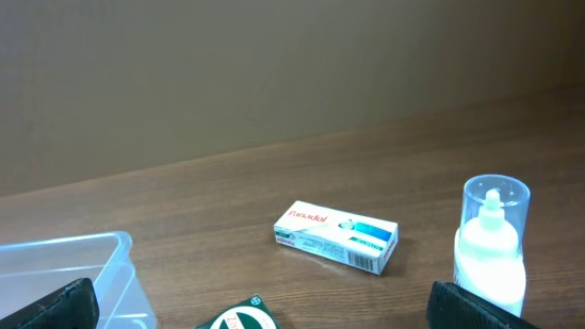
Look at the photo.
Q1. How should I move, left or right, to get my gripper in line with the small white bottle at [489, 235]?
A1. right

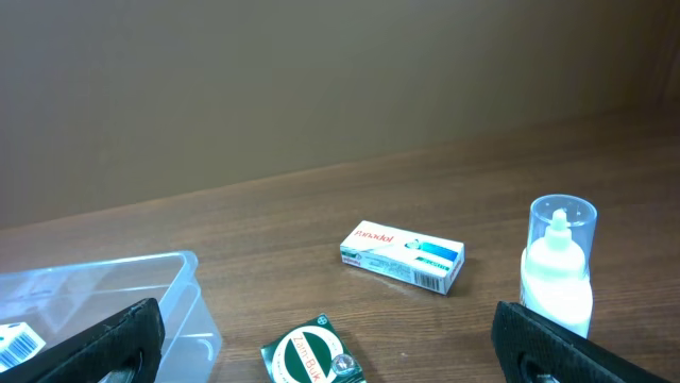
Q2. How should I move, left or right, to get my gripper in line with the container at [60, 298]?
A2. left

